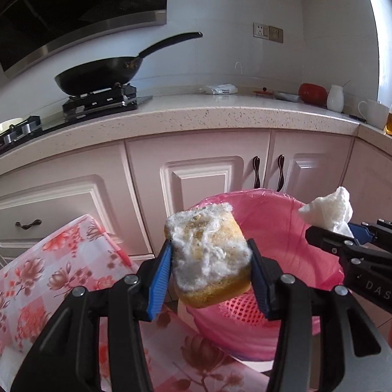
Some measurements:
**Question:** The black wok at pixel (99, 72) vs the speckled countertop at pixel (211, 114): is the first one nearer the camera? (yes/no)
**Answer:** No.

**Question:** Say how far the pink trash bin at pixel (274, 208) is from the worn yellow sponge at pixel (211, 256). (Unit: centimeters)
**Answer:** Approx. 23.3 centimeters.

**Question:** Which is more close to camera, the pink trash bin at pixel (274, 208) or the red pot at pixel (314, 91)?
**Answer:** The pink trash bin.

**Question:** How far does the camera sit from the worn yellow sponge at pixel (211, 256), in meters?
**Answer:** Approx. 0.103 meters.

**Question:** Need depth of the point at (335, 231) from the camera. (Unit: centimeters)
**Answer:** Approx. 12.9 centimeters.

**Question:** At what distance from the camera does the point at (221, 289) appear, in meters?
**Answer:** Approx. 0.094 meters.

